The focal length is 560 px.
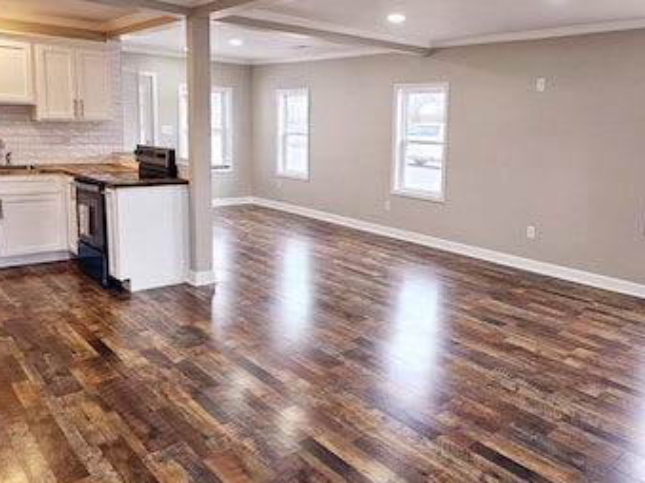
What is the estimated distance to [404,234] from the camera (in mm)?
7081

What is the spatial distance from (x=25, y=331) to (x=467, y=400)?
2925mm

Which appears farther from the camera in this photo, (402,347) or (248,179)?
(248,179)

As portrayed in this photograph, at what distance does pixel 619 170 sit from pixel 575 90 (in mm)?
879

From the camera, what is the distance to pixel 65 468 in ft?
8.29

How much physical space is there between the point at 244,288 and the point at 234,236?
2.19 meters

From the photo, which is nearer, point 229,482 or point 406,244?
point 229,482

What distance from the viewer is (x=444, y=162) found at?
21.1ft

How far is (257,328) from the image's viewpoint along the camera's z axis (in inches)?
160

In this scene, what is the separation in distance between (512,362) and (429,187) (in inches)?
145

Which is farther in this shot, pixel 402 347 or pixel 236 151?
pixel 236 151

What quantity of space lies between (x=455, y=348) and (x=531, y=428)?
1.00 m

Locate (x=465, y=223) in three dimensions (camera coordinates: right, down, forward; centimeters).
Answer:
(166, -21, 628)

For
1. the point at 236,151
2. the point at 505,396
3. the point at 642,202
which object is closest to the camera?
the point at 505,396

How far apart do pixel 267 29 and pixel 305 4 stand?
725mm

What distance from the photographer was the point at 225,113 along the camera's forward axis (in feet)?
30.5

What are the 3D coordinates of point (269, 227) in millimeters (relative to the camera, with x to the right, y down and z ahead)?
(-673, -205, 7737)

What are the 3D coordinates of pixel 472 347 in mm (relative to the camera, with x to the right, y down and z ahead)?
(1016, 705, 3679)

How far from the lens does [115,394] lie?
3159 millimetres

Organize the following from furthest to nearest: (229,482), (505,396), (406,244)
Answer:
(406,244) → (505,396) → (229,482)

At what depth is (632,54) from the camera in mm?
4479

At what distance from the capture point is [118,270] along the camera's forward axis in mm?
4981

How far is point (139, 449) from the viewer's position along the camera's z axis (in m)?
2.64
